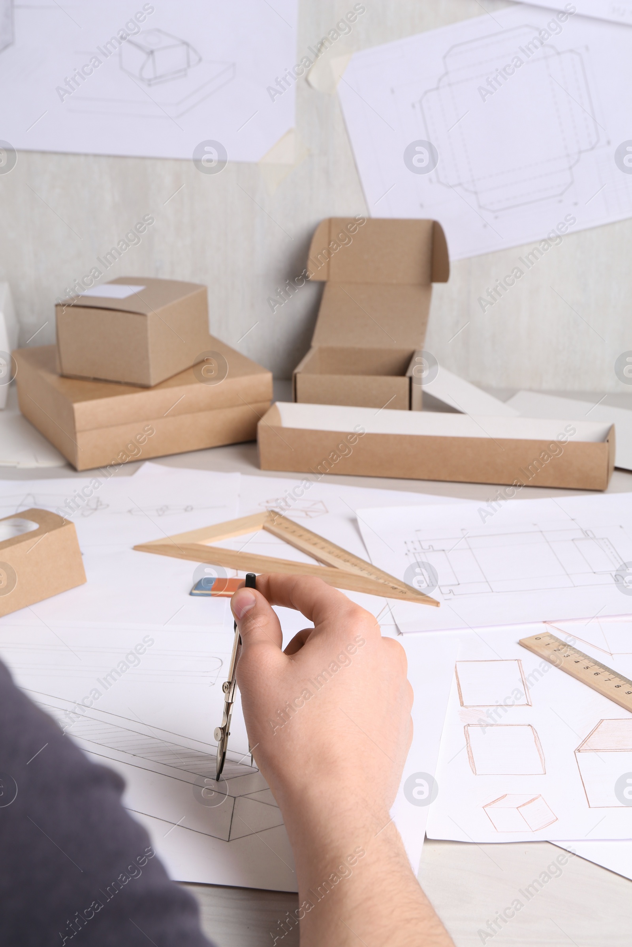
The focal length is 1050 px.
- Give me a length estimate for the stacked cardboard box located at (138, 377). Reply in plain English.
- Tip to tip, the stacked cardboard box located at (138, 377) measures about 21.0 cm.
- Report the longest visible dimension of the brown cardboard box located at (436, 445). Reply in plain English.
- Measured end to end, the brown cardboard box located at (436, 445) is approximately 28.2 cm.
- Can you see whether the stacked cardboard box located at (138, 377) or the wooden triangle ruler located at (293, 536) is farther from the camera? Reply in plain English.
- Given the stacked cardboard box located at (138, 377) and the wooden triangle ruler located at (293, 536), the farther one from the lens is the stacked cardboard box.
- how far is the stacked cardboard box located at (138, 377) from the wooden triangle ruler located at (293, 536) in real life
Reply in plain English.
- As the crow flies, the wooden triangle ruler located at (293, 536) to the stacked cardboard box located at (138, 377) is 21.3 cm.
- In this picture, how far from the camera is the brown cardboard box located at (436, 445)? Reply in plain English.
- The brown cardboard box located at (436, 445) sits 82.0 cm from the camera.
